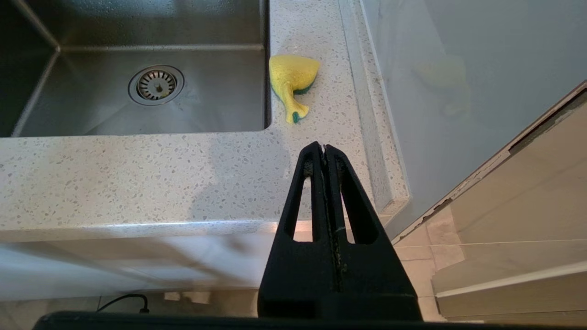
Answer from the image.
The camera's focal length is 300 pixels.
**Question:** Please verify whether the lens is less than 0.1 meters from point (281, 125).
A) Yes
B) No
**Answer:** B) No

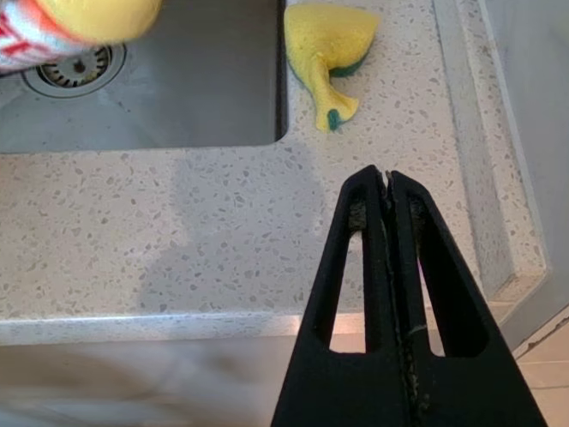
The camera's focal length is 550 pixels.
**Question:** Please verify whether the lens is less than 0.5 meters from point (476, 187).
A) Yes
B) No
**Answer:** A) Yes

